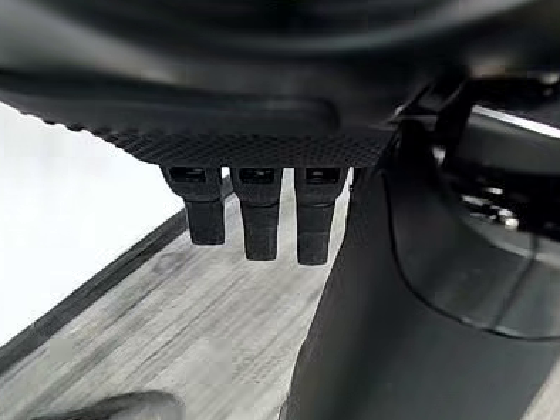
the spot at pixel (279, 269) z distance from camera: 23.9 inches
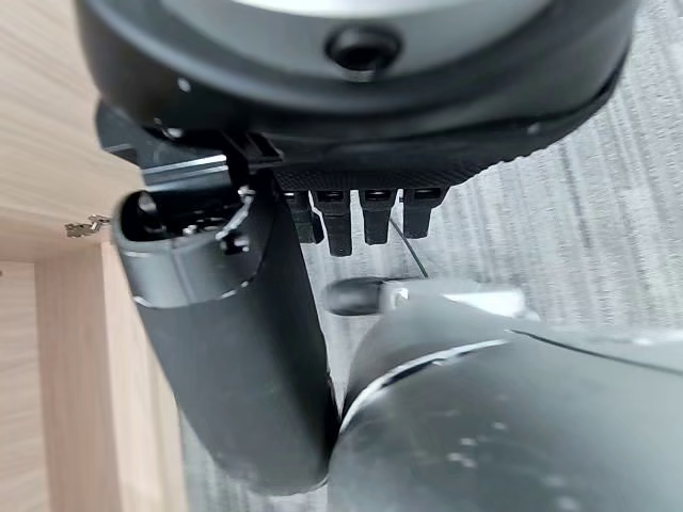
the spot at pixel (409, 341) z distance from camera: 4.9 inches
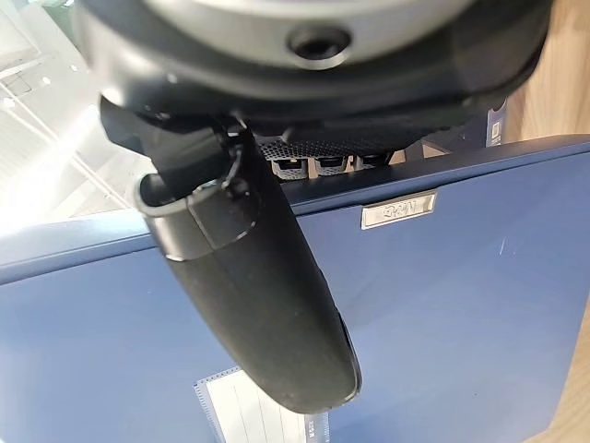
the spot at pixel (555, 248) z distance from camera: 5.8 inches
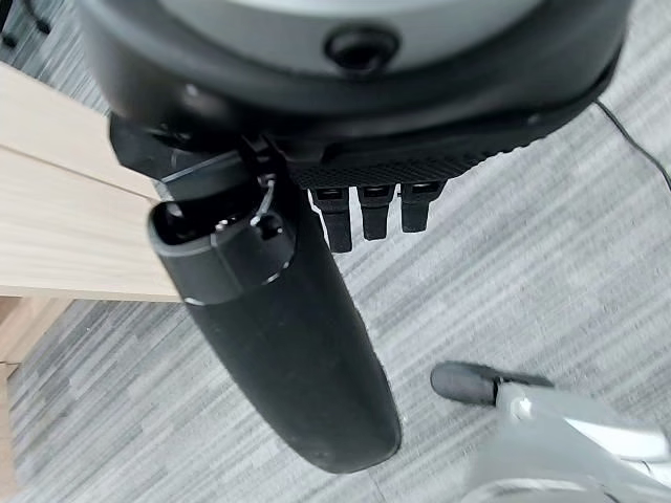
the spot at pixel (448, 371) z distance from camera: 22.1 inches
